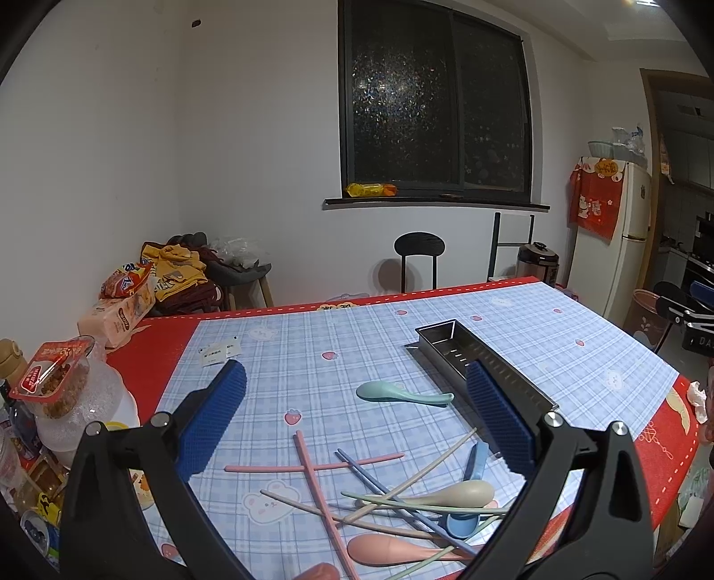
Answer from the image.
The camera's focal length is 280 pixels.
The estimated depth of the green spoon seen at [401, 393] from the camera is 394 millimetres.
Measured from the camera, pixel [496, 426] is 76 millimetres away.
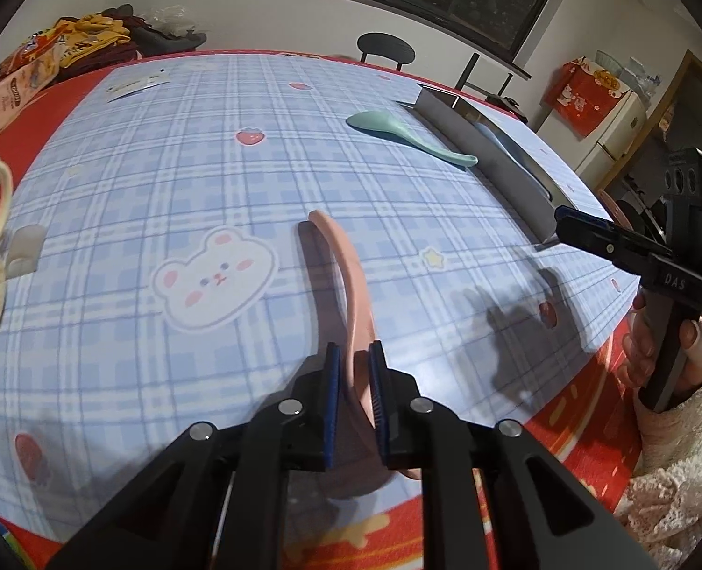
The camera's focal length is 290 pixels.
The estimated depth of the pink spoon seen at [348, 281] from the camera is 138 millimetres.
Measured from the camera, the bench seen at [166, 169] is 165 millimetres away.
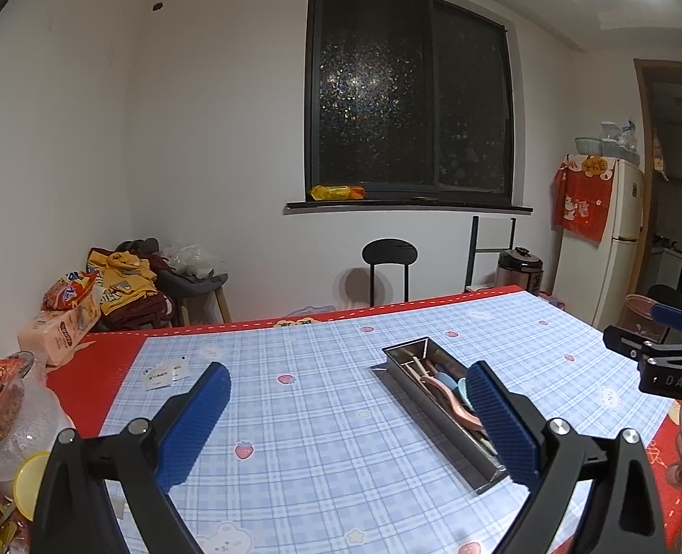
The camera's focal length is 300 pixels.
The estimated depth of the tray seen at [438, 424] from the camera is 352 millimetres.
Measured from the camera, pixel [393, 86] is 1352 millimetres away.
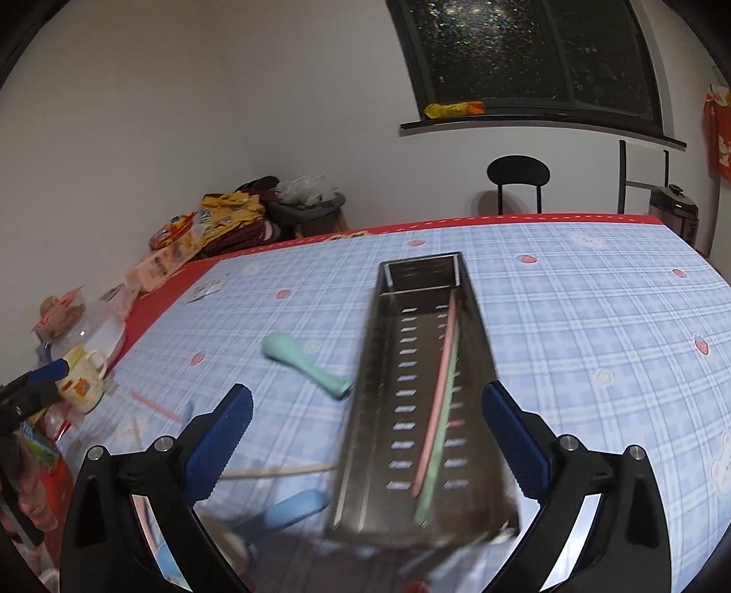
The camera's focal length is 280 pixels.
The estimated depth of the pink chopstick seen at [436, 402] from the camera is 199 millimetres.
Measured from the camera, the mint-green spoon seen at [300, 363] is 268 millimetres away.
